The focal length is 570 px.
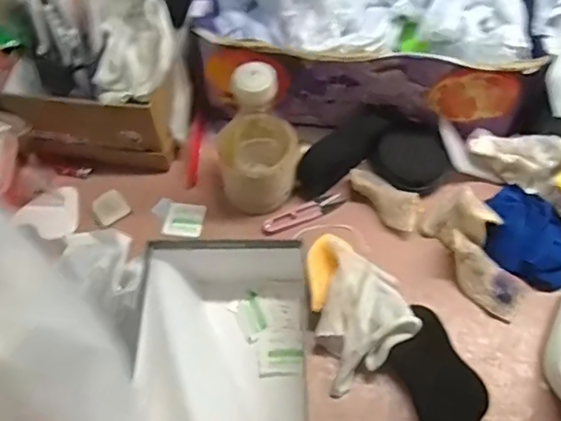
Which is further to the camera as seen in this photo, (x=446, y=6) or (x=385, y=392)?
(x=446, y=6)

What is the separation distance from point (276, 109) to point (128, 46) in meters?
0.19

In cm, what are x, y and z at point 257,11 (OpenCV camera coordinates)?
(-2.9, -25.4, 73.3)

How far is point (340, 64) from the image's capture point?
2.090 feet

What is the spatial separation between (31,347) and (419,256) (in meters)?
0.45

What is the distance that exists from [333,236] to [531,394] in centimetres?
25.8

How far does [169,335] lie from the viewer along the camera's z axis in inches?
21.66

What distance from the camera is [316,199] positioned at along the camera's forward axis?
68.8 centimetres

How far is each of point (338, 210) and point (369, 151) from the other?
0.262 feet

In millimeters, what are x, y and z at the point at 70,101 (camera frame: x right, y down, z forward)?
(-245, -128, 673)

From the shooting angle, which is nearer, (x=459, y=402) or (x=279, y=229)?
(x=459, y=402)

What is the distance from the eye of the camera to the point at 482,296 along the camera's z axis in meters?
0.60

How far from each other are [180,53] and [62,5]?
0.15 metres

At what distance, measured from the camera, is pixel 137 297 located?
53.5cm

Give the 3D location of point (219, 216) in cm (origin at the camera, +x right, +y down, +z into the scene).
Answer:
(-7.4, 0.7, 68.7)

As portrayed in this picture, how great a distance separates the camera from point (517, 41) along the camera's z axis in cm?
63.1

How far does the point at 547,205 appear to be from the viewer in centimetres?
65.9

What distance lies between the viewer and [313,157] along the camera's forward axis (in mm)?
659

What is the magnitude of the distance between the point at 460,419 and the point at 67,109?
54.9 centimetres

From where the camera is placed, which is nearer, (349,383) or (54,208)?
(349,383)

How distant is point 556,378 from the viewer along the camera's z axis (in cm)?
53.2
